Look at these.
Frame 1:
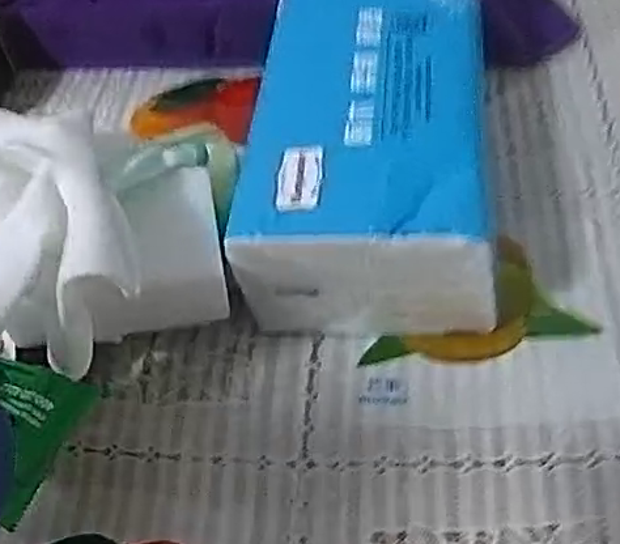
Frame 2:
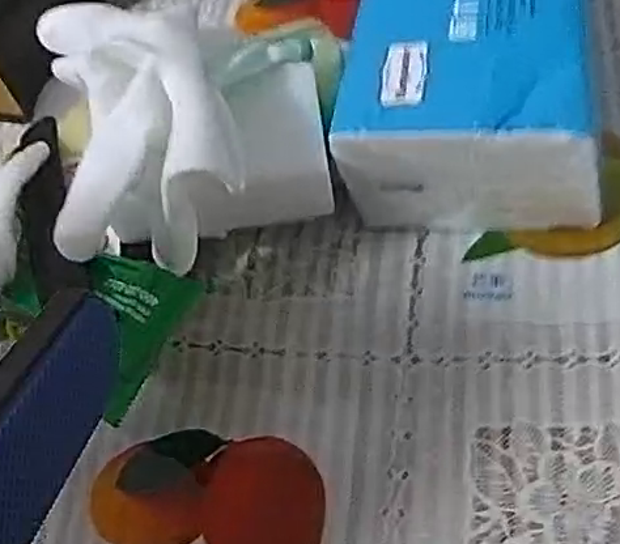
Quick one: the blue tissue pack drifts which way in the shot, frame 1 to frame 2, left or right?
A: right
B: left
A
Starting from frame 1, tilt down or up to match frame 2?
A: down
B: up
A
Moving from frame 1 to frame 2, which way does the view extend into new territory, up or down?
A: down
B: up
A
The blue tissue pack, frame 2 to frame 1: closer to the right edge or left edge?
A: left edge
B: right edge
A
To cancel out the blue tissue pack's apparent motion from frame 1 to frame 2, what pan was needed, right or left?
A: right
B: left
A
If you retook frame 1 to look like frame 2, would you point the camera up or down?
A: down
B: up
A
